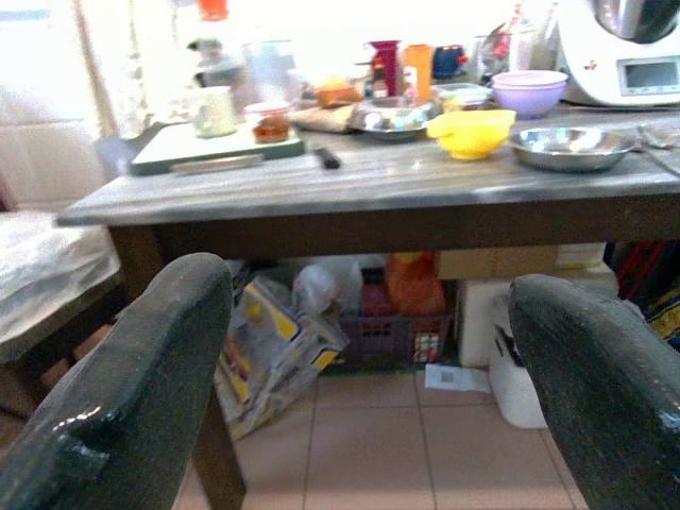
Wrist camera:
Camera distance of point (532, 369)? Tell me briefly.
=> The depth of point (532, 369) is 9.2 centimeters.
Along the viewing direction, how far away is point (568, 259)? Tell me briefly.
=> The camera sees point (568, 259) at a depth of 100.1 centimeters.
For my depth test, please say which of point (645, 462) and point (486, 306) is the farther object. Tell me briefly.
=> In this photo, of point (645, 462) and point (486, 306), the more distant one is point (486, 306).
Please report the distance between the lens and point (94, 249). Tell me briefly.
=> Seen from the camera, point (94, 249) lies at a depth of 92.5 centimeters.
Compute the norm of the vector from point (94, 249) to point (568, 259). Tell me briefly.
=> Point (94, 249) and point (568, 259) are 107.4 centimeters apart.
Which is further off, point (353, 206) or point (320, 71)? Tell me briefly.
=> Of point (353, 206) and point (320, 71), the more remote from the camera is point (320, 71).
